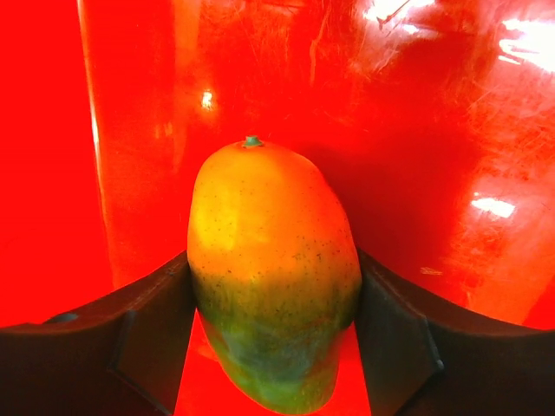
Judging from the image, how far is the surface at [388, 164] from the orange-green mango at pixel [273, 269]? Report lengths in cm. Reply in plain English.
The direct distance between the surface at [388, 164] and the orange-green mango at pixel [273, 269] works out to 6.3 cm.
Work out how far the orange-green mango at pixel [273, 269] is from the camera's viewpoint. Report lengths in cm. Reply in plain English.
The z-distance from the camera to the orange-green mango at pixel [273, 269] is 10.2 cm.
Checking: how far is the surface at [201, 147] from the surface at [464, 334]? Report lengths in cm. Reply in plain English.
The surface at [201, 147] and the surface at [464, 334] are 13.3 cm apart.
